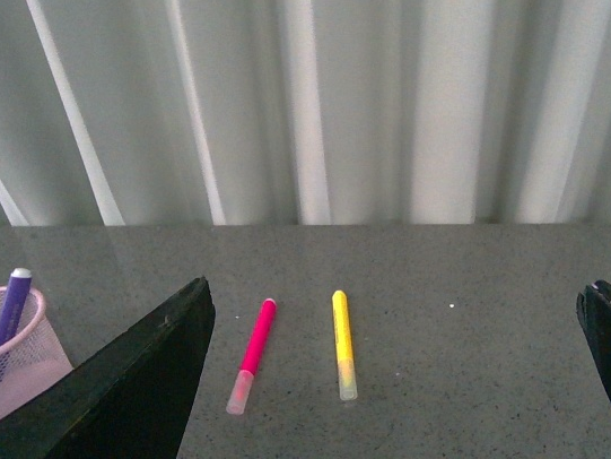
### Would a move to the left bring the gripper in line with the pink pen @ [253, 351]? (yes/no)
Yes

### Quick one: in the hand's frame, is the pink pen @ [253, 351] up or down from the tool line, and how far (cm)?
down: 28.3

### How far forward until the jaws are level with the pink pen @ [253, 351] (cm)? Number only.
22.6

